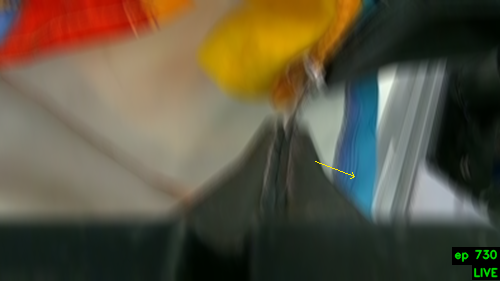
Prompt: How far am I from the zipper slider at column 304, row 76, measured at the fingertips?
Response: 0.8 in.

